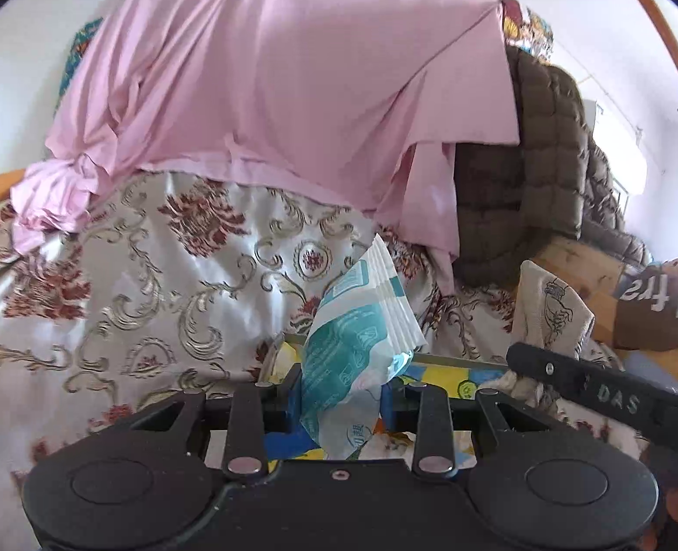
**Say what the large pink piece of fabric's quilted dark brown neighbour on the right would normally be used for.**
Keeping warm

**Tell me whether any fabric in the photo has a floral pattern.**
Yes, it does

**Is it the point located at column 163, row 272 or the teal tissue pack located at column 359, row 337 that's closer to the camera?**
the teal tissue pack

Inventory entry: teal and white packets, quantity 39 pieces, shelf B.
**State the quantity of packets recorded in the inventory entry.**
The entry records 39 pieces.

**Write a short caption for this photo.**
Gripper holding a teal and white packet

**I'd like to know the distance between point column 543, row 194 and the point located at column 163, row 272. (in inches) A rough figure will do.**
approx. 28 in

